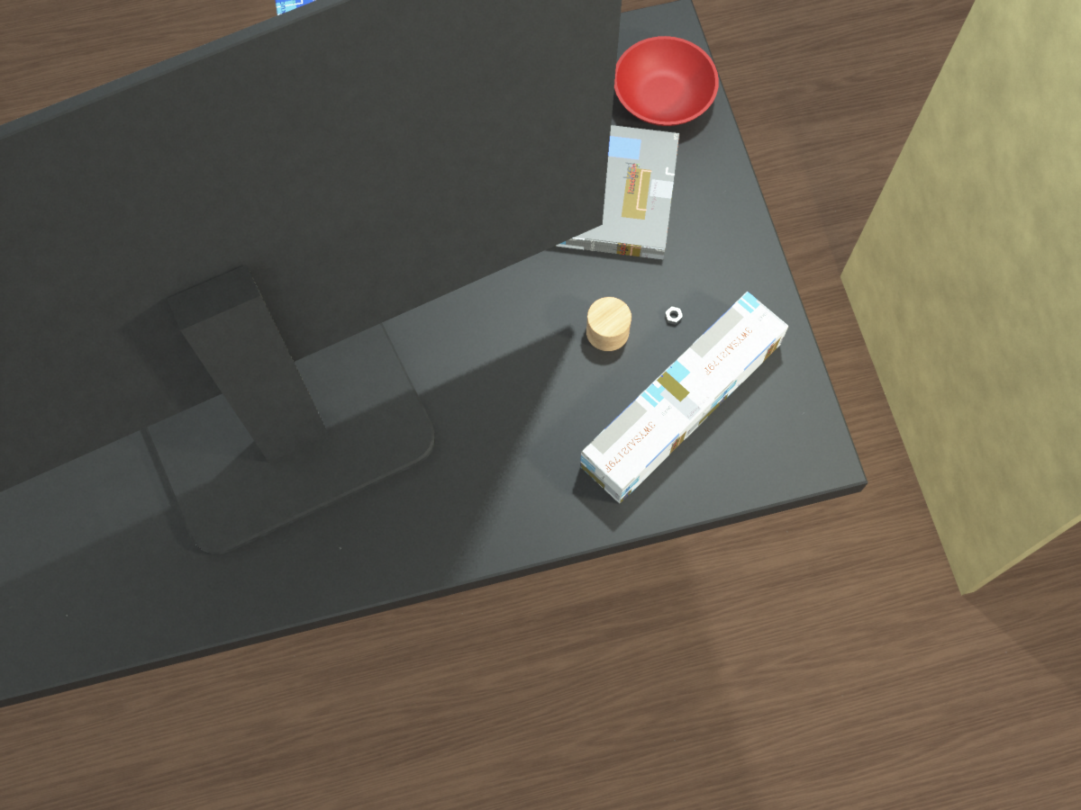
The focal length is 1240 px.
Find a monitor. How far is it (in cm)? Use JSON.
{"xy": [298, 205], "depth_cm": 78.0}
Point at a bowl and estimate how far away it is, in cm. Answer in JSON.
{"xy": [666, 80], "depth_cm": 118.6}
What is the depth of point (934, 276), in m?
1.651
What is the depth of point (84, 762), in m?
1.741
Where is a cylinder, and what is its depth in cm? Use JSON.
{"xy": [608, 323], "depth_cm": 106.5}
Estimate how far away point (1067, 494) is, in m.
1.435
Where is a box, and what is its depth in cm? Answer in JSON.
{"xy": [682, 397], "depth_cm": 103.0}
